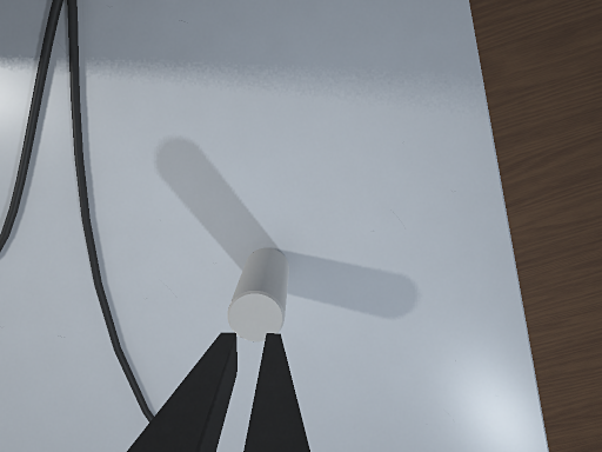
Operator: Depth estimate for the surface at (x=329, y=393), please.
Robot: 13.0 inches or so.
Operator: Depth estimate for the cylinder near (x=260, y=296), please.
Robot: 8.8 inches or so.
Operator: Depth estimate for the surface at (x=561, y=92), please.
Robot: 40.7 inches or so.
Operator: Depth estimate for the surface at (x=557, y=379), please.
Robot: 50.6 inches or so.
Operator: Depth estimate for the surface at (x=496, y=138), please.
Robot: 42.1 inches or so.
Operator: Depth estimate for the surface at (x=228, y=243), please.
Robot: 11.5 inches or so.
